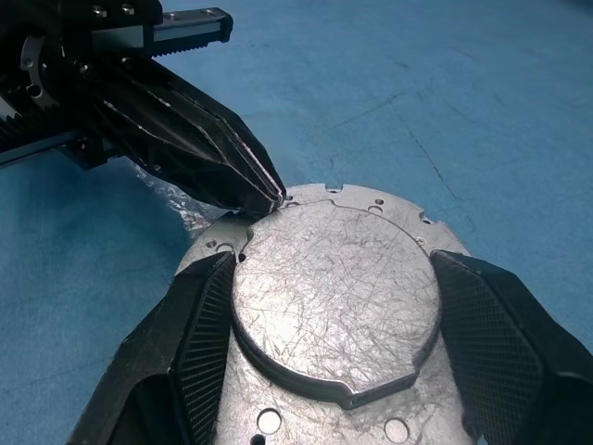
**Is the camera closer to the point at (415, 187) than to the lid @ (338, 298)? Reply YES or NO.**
NO

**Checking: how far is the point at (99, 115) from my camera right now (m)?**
0.115 metres

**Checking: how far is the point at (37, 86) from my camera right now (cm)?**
11.8 centimetres

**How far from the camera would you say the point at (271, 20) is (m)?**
0.311 metres

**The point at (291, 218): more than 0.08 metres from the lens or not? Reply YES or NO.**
YES

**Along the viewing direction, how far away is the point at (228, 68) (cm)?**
25.7 centimetres

